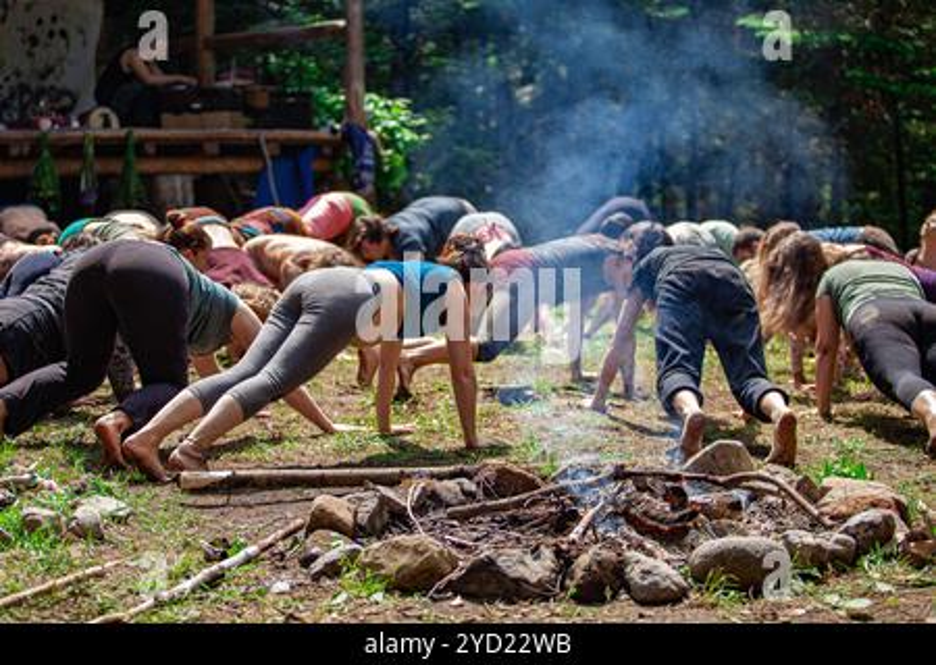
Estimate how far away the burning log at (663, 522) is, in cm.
551.2
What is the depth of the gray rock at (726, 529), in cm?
555.5
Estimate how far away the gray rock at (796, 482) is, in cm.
603.9
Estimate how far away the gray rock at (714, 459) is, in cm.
623.8
